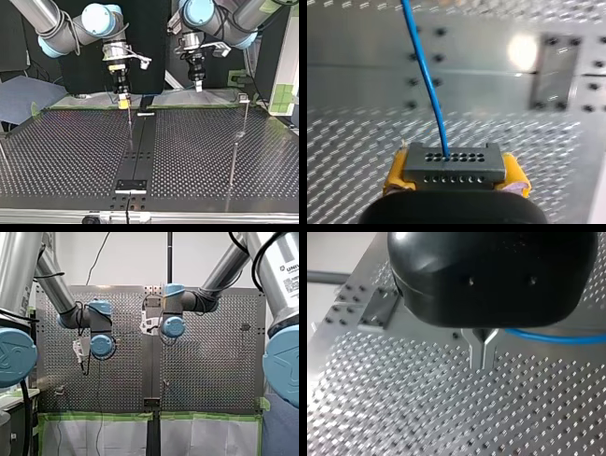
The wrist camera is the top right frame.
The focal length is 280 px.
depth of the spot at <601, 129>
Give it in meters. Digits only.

0.404

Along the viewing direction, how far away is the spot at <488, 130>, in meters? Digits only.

0.386

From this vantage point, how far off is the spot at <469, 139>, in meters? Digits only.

0.386

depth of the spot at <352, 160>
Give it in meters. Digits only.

0.375

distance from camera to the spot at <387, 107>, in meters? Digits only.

0.361

